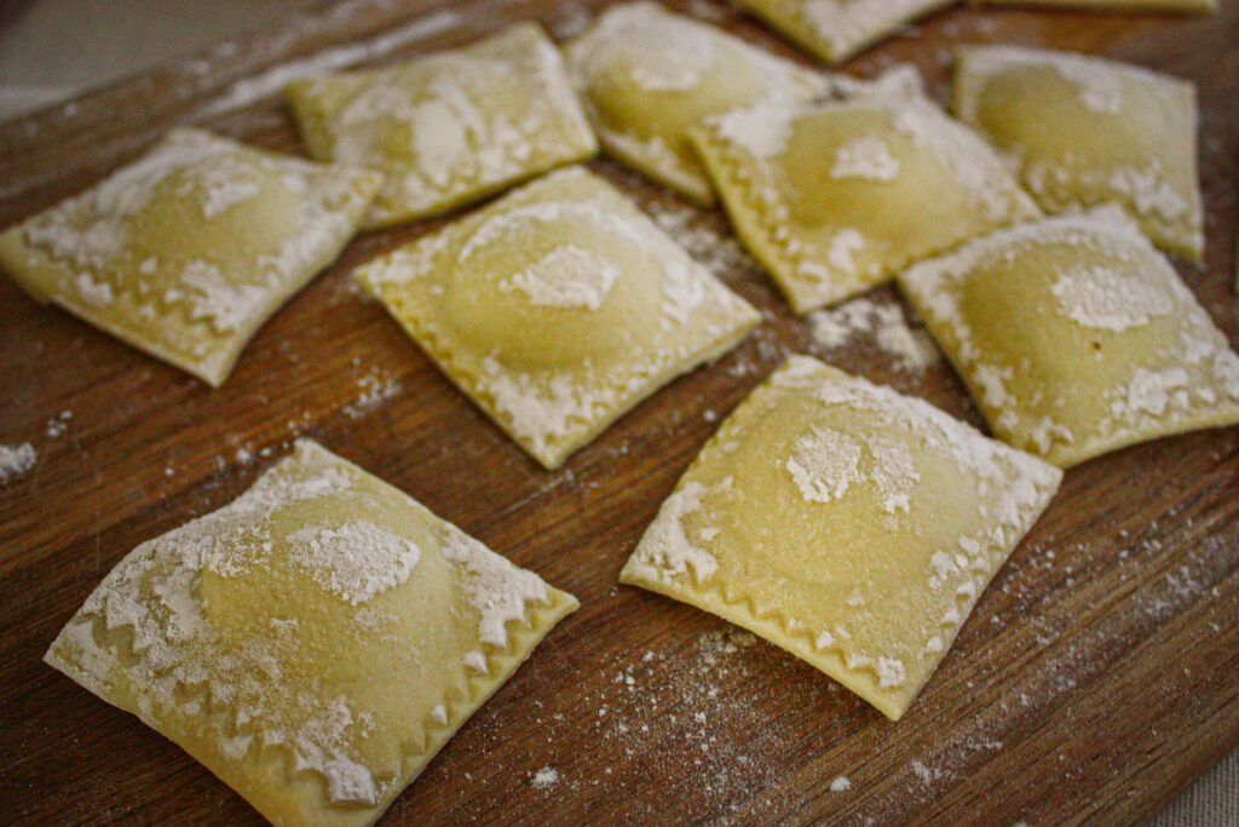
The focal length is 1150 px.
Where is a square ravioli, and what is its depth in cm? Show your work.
Position in the image: (842, 527)
Edge pixels: (646, 530), (1036, 520)
Span in the image = √((1036 − 646)² + (530 − 520)²) = 390 px
Actual span ≈ 5.9 cm
Depth = focal length × actual span ÷ span in the image = 1150 × 5.9 ÷ 390 = 17.4 cm
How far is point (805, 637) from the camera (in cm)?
16.8
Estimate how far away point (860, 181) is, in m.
0.210
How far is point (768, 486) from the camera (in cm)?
17.7
